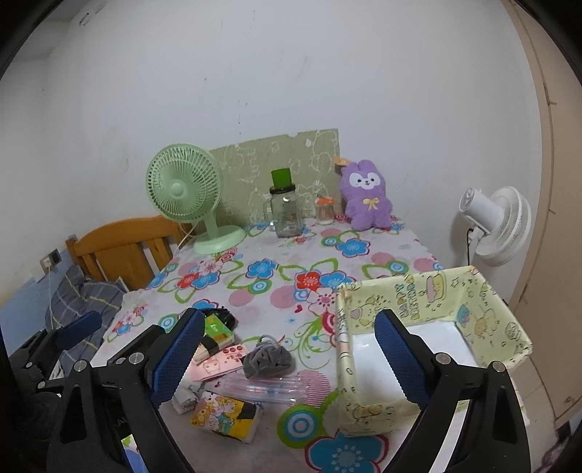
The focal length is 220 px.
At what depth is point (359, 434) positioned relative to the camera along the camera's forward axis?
0.151m

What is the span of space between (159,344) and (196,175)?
485mm

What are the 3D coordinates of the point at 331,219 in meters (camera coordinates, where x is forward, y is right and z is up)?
(0.666, 0.127, 0.089)

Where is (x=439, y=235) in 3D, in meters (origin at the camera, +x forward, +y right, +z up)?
(0.728, 0.580, 0.054)

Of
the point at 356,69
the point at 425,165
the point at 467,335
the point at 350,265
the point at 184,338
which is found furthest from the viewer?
the point at 425,165

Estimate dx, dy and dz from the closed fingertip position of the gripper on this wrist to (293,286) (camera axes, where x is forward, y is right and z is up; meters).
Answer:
(0.293, 0.007, -0.034)

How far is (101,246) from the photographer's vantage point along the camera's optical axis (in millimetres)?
827

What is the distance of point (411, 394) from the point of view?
63 millimetres

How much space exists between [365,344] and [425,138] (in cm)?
67.8

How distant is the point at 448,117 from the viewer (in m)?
0.522

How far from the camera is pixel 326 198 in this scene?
625 mm

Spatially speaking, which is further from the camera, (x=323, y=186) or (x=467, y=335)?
(x=323, y=186)

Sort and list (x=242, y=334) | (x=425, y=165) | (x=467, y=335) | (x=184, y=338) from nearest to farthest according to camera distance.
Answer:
1. (x=184, y=338)
2. (x=467, y=335)
3. (x=242, y=334)
4. (x=425, y=165)

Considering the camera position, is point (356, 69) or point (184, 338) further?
point (356, 69)

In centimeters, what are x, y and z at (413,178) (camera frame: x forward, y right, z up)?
(64.5, 41.6, 23.9)

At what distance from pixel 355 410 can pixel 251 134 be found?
0.707 m

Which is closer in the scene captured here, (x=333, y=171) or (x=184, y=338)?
(x=184, y=338)

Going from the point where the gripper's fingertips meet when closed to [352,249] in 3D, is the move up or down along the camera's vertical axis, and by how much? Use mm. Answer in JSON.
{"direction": "up", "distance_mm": 36}

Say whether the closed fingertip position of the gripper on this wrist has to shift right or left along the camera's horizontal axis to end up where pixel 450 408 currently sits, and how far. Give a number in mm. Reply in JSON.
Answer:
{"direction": "right", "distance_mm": 46}

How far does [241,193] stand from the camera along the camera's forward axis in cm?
71.9

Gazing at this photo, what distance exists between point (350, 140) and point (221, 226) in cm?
50.6

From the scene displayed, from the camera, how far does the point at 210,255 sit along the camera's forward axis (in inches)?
23.67

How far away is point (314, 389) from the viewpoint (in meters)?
0.231

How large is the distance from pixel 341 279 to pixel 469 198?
524mm

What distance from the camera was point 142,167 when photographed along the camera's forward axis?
677 millimetres

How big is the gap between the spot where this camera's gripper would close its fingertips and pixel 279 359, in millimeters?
140

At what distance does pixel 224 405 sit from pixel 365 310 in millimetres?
203
